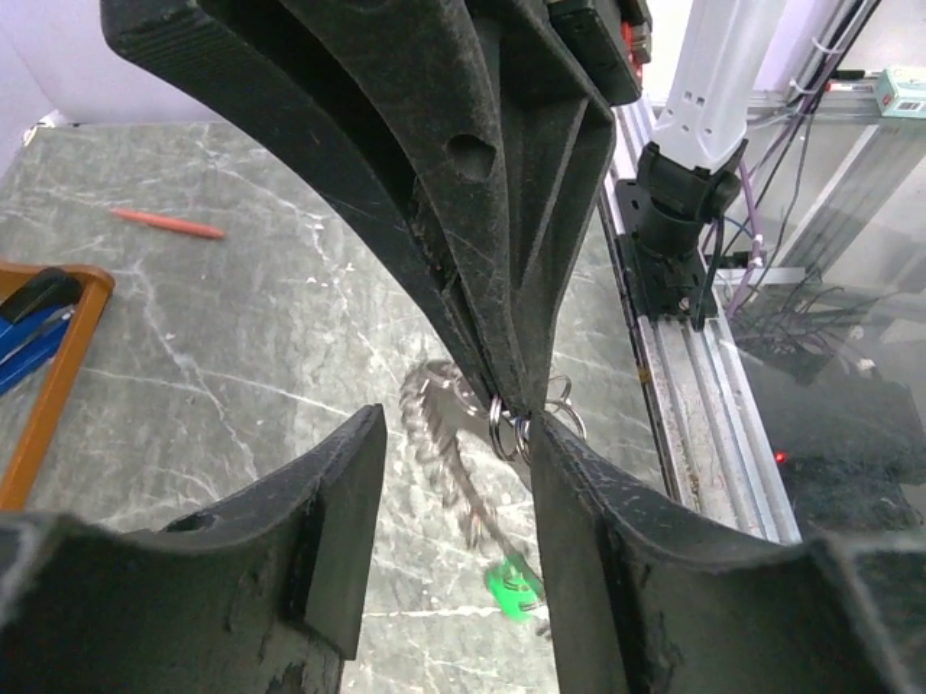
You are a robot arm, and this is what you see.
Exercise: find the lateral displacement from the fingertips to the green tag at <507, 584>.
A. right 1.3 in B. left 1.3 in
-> A
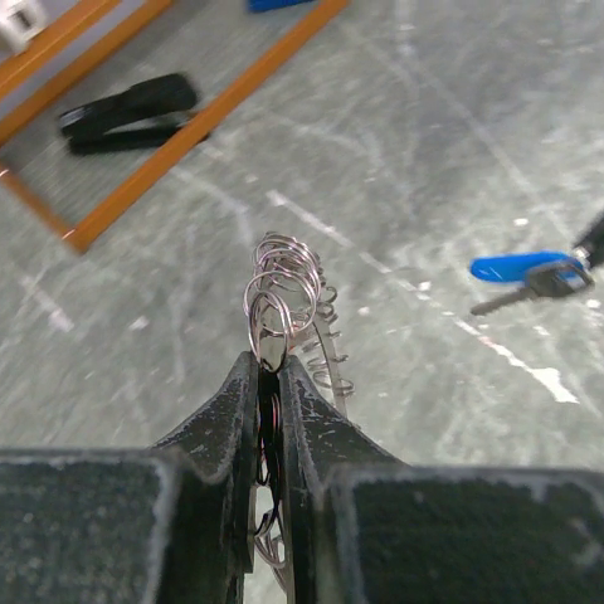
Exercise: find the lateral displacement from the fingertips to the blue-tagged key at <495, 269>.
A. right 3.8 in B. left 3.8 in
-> A
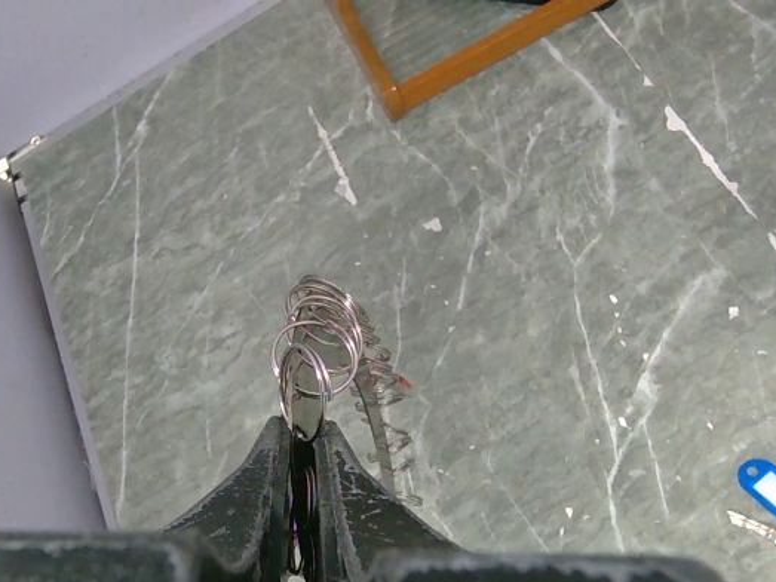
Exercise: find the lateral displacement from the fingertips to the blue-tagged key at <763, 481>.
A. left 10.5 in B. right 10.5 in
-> B
